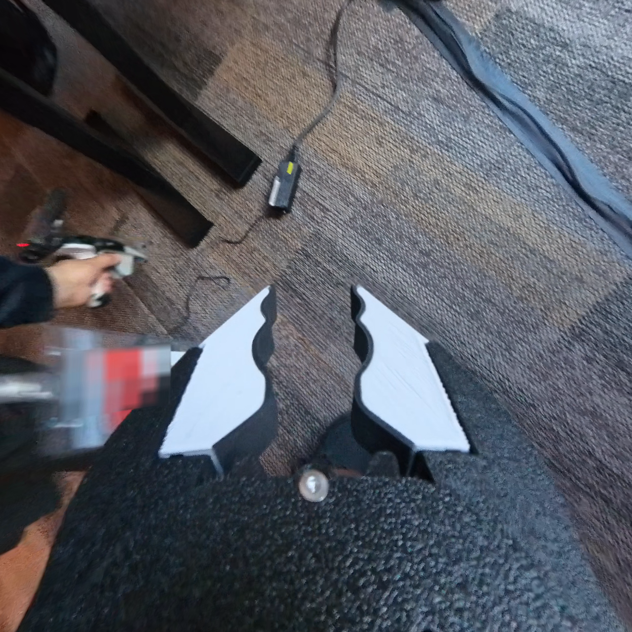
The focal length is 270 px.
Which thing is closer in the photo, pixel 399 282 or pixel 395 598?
pixel 395 598

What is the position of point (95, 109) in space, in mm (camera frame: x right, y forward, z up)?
(-680, 817, 638)

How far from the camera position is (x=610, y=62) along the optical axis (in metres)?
0.46

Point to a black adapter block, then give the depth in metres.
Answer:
(284, 186), 0.595 metres

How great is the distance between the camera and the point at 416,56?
0.56 m

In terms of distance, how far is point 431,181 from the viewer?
53.9cm

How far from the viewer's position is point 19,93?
46.0cm

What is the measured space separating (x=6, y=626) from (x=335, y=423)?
1.26 metres

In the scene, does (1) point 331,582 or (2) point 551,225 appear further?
(2) point 551,225

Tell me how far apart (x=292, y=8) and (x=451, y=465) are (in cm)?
97.4

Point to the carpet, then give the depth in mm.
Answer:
(444,222), 529 mm

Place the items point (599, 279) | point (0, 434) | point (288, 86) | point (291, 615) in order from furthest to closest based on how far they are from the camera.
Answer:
point (0, 434)
point (288, 86)
point (599, 279)
point (291, 615)

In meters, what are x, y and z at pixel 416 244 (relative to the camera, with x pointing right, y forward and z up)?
(0.205, 0.543, 0.146)

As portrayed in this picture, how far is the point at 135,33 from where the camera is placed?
30.81 inches

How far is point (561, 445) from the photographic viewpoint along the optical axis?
1.518 ft

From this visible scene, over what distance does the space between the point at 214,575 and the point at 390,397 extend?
5.3 cm

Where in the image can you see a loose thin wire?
[199,277]

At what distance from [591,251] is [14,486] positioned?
147.8 centimetres

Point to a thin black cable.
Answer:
(336, 88)

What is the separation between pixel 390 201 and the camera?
0.56 meters

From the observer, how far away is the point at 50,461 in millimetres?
749
